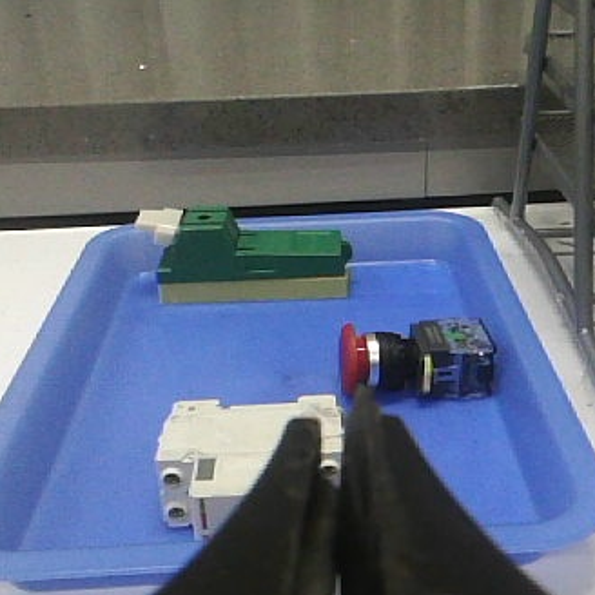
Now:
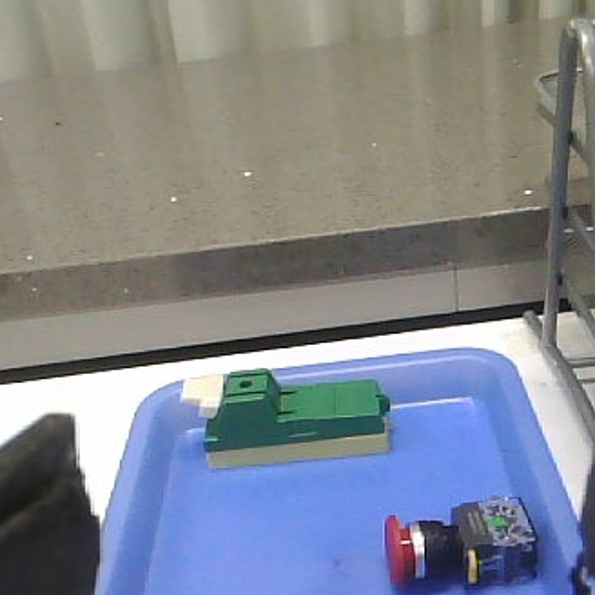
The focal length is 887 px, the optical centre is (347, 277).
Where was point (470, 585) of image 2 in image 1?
[424, 395]
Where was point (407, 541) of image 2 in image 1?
[362, 348]
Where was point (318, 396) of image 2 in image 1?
[278, 239]
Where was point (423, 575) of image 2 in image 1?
[376, 383]
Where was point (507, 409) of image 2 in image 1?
[471, 258]
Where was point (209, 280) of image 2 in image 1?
[174, 136]
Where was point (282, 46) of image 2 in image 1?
out of view
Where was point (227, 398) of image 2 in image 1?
[184, 226]
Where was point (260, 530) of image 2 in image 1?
[209, 351]
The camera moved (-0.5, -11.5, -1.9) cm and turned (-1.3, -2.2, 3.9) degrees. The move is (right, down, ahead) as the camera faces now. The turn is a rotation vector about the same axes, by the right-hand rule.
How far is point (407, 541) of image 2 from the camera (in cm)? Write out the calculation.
Same point in image 1: (362, 348)
Lens distortion: small
With the camera's turn undone = (362, 348) rotated by (1.3, 2.2, -3.9) degrees = (400, 326)
Disparity in y = 326 - 541 = -215 px
Pixels from centre = 326 - 277 = 49 px
Depth = (focal length × move down - pixels from centre × move ahead) / disparity = (887 × (-11.5) - 49 × (-1.9)) / (-215) = (-10200.5 - (-93.1)) / (-215) = -10107.4 / (-215) = 47.0 cm
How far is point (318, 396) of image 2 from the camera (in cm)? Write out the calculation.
Same point in image 1: (278, 239)
Lens distortion: small
With the camera's turn undone = (278, 239) rotated by (1.3, 2.2, -3.9) degrees = (309, 223)
Disparity in y = 223 - 396 = -173 px
Pixels from centre = 223 - 277 = -54 px
Depth = (focal length × move down - pixels from centre × move ahead) / disparity = (887 × (-11.5) - (-54) × (-1.9)) / (-173) = (-10200.5 - 102.6) / (-173) = -10303.1 / (-173) = 59.6 cm
